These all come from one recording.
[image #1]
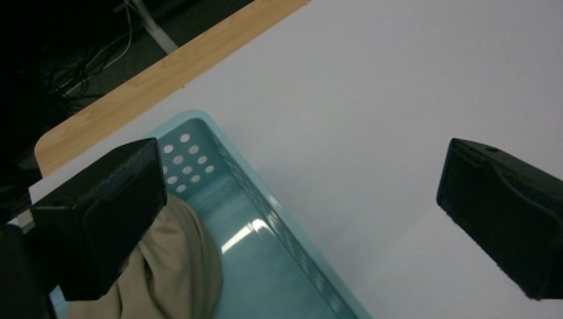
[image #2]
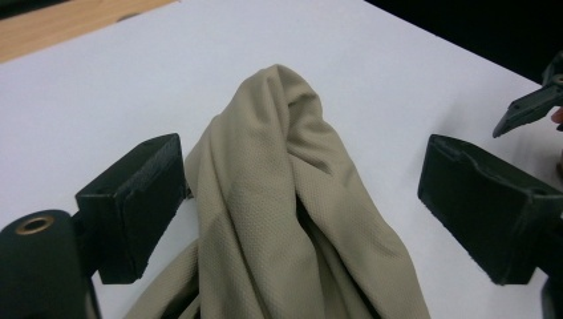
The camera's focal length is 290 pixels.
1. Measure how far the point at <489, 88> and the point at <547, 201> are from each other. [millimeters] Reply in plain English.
Close to 329 millimeters.
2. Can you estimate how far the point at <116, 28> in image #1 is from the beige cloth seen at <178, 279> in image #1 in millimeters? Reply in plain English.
approx 1919 millimeters
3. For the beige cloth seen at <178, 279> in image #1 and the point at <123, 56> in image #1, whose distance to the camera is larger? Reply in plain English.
The point at <123, 56> in image #1, it's more distant.
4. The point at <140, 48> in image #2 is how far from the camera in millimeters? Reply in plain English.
It's roughly 286 millimeters from the lens.
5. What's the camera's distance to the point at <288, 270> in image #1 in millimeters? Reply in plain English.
Looks like 225 millimeters.
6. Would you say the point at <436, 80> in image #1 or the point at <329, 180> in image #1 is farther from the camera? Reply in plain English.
the point at <436, 80> in image #1
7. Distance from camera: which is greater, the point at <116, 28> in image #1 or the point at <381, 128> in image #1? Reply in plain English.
The point at <116, 28> in image #1 is deeper.
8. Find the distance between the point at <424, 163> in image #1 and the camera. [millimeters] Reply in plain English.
256 millimeters or so.
